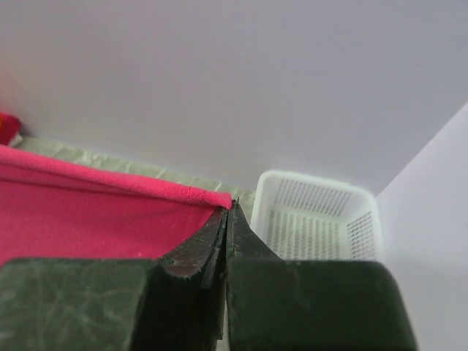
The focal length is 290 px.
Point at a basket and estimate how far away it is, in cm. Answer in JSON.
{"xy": [308, 217], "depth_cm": 69.6}
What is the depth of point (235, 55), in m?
0.456
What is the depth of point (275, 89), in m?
0.490
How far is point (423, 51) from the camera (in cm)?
39.0
